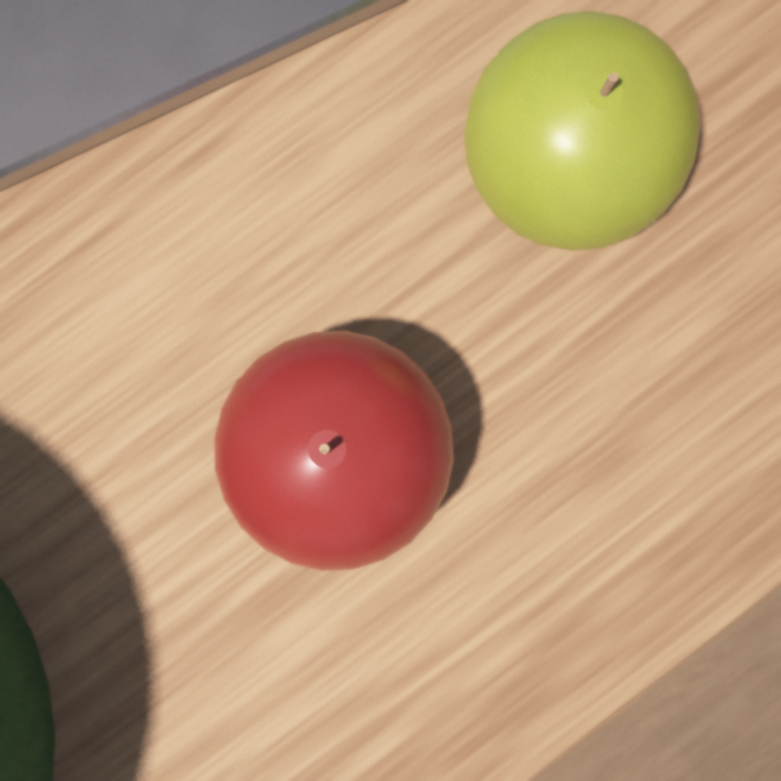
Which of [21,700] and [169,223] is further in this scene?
[169,223]

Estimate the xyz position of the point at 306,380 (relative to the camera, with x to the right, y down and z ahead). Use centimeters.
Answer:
(-2.3, -0.3, 24.8)

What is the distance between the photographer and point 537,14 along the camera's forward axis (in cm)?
31.9

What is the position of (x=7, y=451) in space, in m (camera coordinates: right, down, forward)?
(-0.131, 0.021, 0.308)

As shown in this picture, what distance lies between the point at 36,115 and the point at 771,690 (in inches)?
34.20

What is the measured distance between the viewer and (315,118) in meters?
0.317

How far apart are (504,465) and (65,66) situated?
0.202 metres

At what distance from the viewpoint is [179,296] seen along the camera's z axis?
12.29 inches

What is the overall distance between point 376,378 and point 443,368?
0.065m

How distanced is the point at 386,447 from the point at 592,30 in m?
0.132

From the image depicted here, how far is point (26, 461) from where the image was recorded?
308 millimetres

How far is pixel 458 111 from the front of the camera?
1.040ft

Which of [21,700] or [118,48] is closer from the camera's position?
[21,700]

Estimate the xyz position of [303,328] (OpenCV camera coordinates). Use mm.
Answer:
(-30, -22, 311)

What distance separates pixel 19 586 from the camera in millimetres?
305

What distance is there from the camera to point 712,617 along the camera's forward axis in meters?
0.305

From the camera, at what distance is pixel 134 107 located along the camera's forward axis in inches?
12.00

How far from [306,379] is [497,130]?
9.1cm

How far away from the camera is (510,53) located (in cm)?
26.3

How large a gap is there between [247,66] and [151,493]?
0.494 ft
